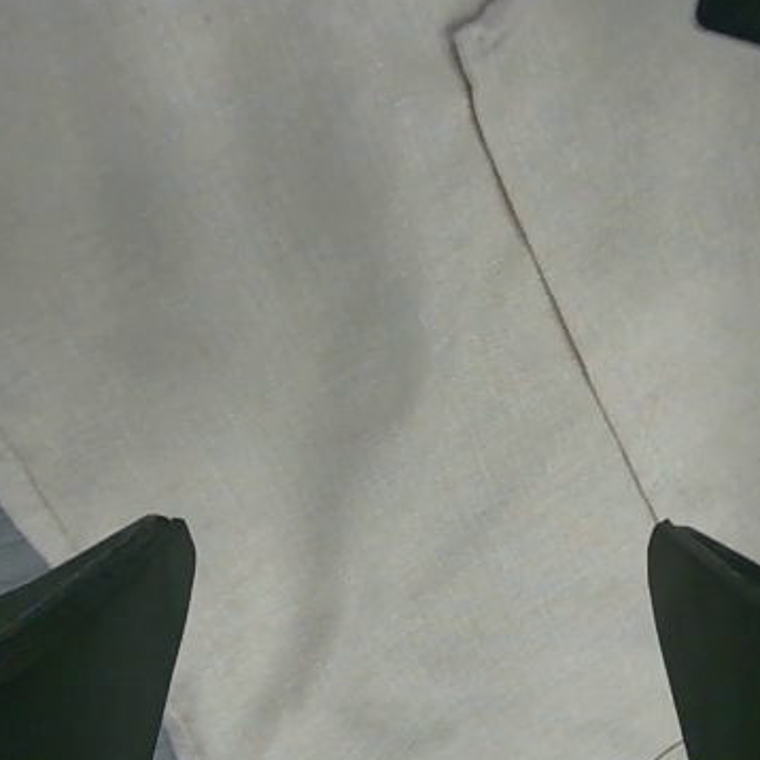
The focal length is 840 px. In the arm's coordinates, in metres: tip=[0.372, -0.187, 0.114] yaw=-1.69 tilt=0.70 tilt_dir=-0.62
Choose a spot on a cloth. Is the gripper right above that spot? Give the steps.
Cloth: at (153, 187)
Spot straight below the gripper: (294, 412)
Error right in the picture ≈ -0.033 m
Error up in the picture ≈ 0.062 m
Picture right, in the arm's axes = (cos(yaw), sin(yaw)) = (cos(-1.69), sin(-1.69)) = (-0.119, -0.993)
Picture up, in the arm's axes = (-sin(yaw), cos(yaw)) = (0.993, -0.119)
Move = error right · picture right + error up · picture up = -0.033 · (-0.119, -0.993) + 0.062 · (0.993, -0.119) = (0.065, 0.025) m
Target = tip + move = (0.372, -0.187) + (0.065, 0.025) = (0.437, -0.162) m
Distance to move = √(0.065² + 0.025²) = 0.070 m
Lined up (within 0.02 m)? 0.070 ≥ 0.02, so no
